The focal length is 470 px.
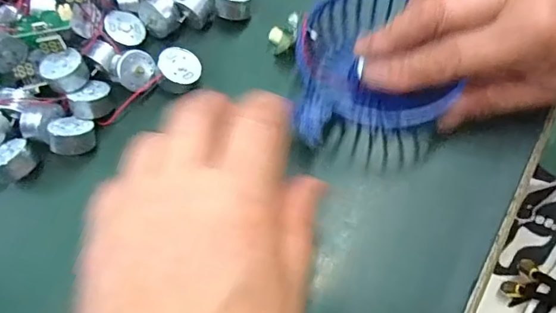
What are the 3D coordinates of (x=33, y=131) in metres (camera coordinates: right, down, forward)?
(-0.135, -0.014, 0.257)

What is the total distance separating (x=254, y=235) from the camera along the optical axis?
14.4 cm

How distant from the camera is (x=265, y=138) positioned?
16.2cm

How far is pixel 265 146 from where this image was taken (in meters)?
0.160

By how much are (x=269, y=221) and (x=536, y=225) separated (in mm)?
222

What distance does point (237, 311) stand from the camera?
13.9 centimetres

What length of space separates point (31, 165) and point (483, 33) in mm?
244

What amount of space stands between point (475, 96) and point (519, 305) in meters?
0.126

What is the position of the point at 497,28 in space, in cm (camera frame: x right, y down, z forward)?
(10.3, -6.0, 21.7)

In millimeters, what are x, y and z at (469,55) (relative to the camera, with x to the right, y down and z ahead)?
(93, -49, 226)

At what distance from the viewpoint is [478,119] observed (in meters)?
0.249

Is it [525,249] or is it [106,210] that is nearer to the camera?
[106,210]

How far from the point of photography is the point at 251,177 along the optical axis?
0.151 metres

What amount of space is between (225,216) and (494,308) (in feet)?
0.693

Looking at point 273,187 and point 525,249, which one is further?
point 525,249

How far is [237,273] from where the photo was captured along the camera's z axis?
140 mm

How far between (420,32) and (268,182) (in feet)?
0.438

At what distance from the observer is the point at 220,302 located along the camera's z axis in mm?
137

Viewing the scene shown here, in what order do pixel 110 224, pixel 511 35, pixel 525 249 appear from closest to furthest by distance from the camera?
pixel 110 224 < pixel 511 35 < pixel 525 249

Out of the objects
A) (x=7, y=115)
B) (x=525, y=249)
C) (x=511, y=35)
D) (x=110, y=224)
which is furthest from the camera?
(x=525, y=249)

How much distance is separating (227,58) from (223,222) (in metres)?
0.169

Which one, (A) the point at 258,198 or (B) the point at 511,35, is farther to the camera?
(B) the point at 511,35

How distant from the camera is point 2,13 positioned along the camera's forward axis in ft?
0.935
